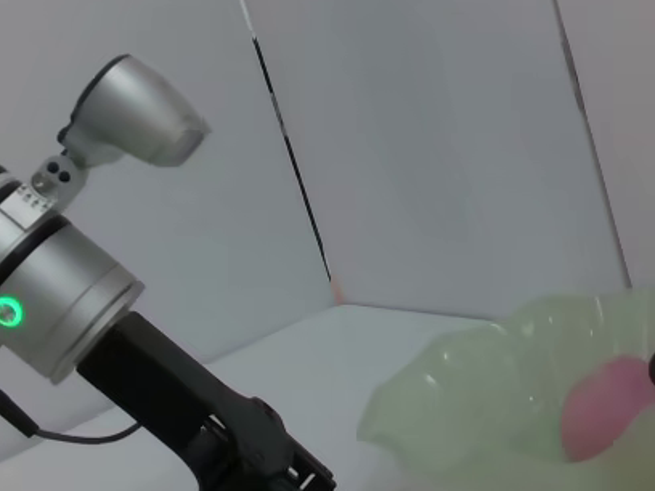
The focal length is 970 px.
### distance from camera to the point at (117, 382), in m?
0.419

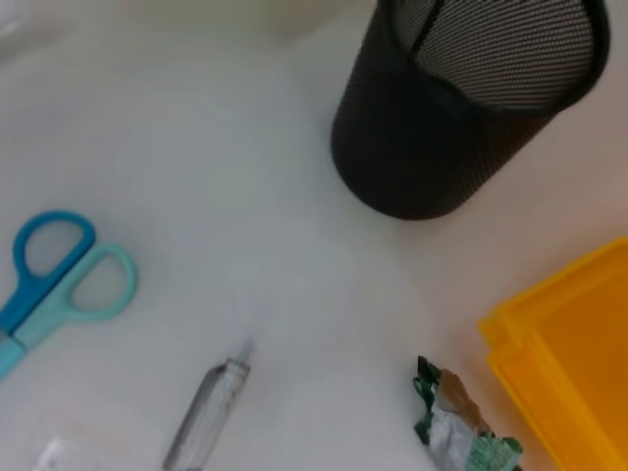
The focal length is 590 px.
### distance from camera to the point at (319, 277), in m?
0.271

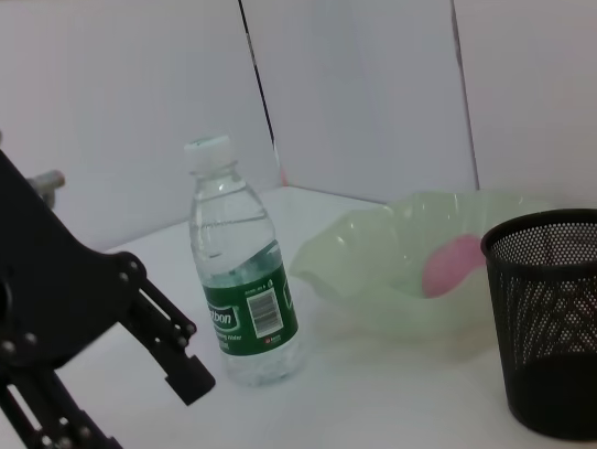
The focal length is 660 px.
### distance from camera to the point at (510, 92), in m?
0.591

